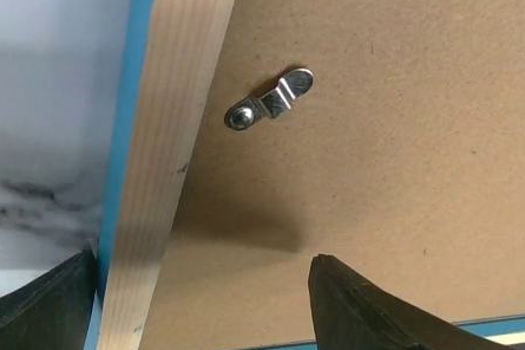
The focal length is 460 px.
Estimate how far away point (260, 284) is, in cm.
17.3
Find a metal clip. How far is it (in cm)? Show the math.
Pixel: (296, 83)
Opposite edges: (229, 127), (313, 76)
Span in pixels = sqrt((313 - 229)^2 + (127 - 76)^2) = 98 px
True span ≈ 2.5 cm
Distance from the camera = focal length * true span / span in pixels = 460 * 2.5 / 98 = 11.7 cm
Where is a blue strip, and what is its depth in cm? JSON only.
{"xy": [144, 1], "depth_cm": 8.8}
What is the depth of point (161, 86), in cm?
9.5
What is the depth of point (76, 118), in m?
0.113
